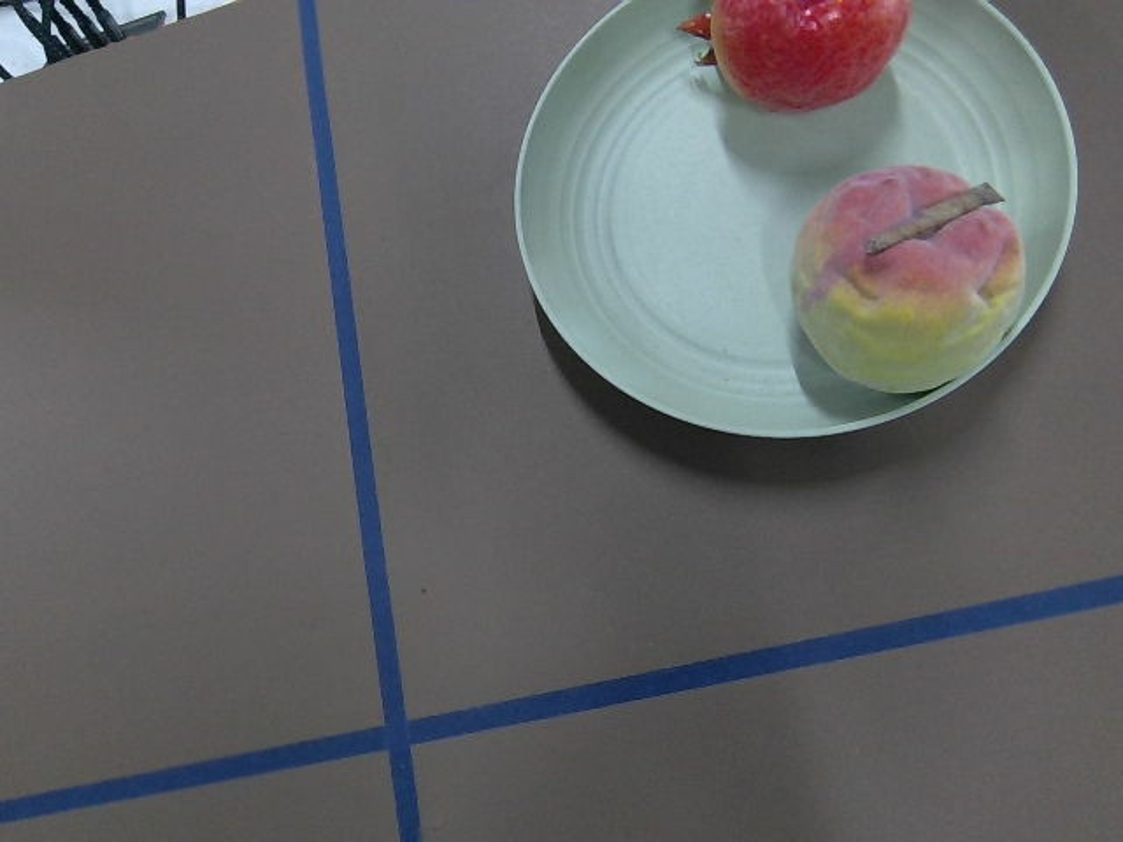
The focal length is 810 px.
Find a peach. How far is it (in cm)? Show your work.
Pixel: (906, 316)
Edge pixels: (908, 167), (908, 392)
Apparent span = 392 - 167 = 225 px
Physical span: about 8.2 cm
Distance = focal length * physical span / apparent span = 810 * 8.2 / 225 = 29.5 cm
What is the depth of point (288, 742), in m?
0.36
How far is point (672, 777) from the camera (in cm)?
32.3
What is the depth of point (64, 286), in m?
0.43
